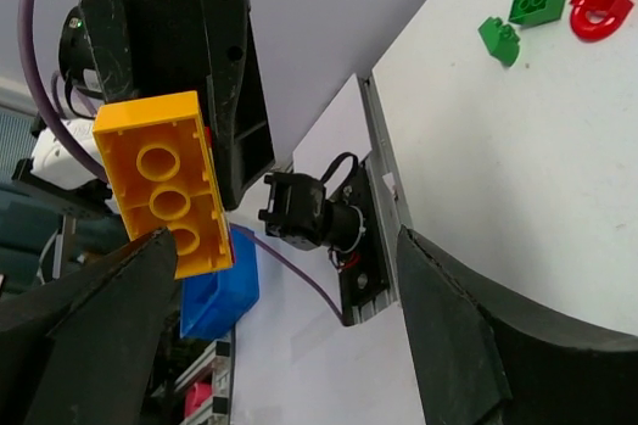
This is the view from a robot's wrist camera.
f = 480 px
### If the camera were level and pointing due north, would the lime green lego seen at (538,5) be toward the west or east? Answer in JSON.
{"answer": "east"}

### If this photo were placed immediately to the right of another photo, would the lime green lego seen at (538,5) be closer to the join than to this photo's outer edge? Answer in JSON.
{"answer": "no"}

